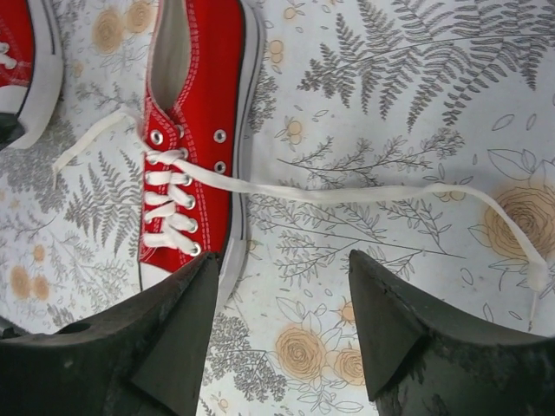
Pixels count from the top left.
depth reading for the surface at <373, 198> (cm) ... 24.3
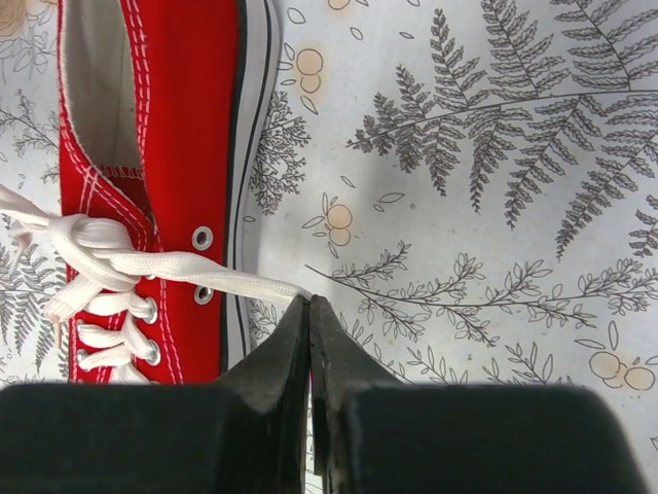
depth reading for the surface at <79, 225> (cm) ... 14.5
